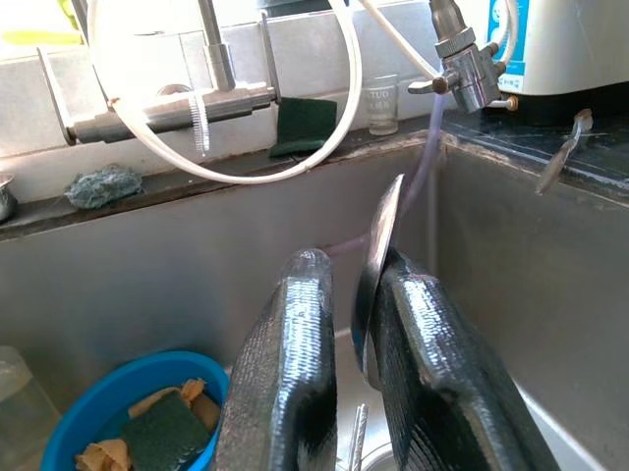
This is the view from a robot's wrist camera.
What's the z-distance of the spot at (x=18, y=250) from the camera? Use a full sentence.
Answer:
The camera sees the spot at (x=18, y=250) at a depth of 344 mm.
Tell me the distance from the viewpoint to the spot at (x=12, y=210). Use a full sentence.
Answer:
The camera is separated from the spot at (x=12, y=210) by 350 mm.
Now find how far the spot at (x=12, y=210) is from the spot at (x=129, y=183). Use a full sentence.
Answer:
distance from the spot at (x=129, y=183) to the spot at (x=12, y=210) is roughly 105 mm
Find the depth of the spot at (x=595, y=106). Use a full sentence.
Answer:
Relative to the camera, the spot at (x=595, y=106) sits at a depth of 344 mm.
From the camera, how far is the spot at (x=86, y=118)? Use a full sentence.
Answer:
The picture puts the spot at (x=86, y=118) at a depth of 327 mm.
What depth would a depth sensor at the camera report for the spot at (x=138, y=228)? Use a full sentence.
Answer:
The camera sees the spot at (x=138, y=228) at a depth of 366 mm.
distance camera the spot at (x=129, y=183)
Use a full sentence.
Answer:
Along the camera's viewing axis, the spot at (x=129, y=183) is 359 mm out.
